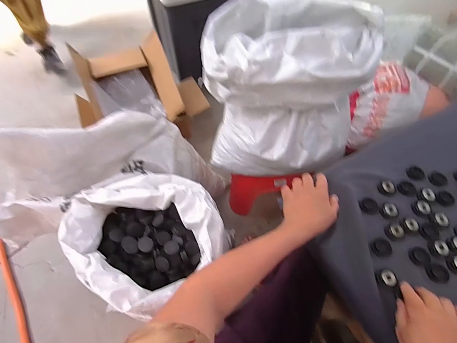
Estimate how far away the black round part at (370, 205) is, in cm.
48.6
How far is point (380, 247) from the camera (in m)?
0.447
